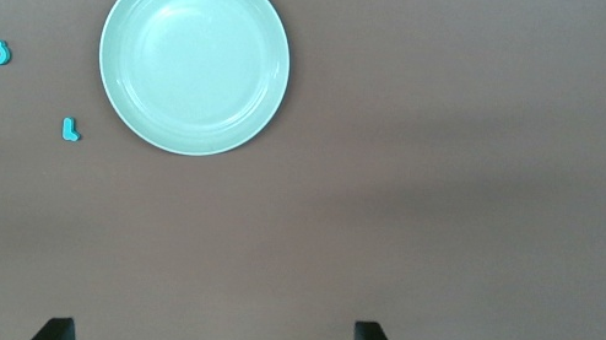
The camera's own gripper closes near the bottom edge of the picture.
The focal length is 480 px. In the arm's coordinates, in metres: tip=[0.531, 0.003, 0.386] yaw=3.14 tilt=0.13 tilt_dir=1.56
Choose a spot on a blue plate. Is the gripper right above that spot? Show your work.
Blue plate: at (194, 46)
Going straight down, the gripper lands at: (237, 129)
Gap right in the image ≈ -0.045 m
Gap up in the image ≈ 0.091 m
Image right, in the arm's axes = (cos(yaw), sin(yaw)) = (cos(3.14), sin(3.14)) = (-1.000, 0.002)
Image up, in the arm's axes = (-sin(yaw), cos(yaw)) = (-0.002, -1.000)
Move = gap right * image right + gap up * image up = -0.045 * (-1.000, 0.002) + 0.091 * (-0.002, -1.000) = (0.045, -0.091) m
Goal = tip + move = (0.531, 0.003) + (0.045, -0.091) = (0.576, -0.088) m
Distance to move = sqrt(0.045^2 + (-0.091)^2) = 0.102 m
Lined up (within 0.02 m)? 0.102 >= 0.02, so no
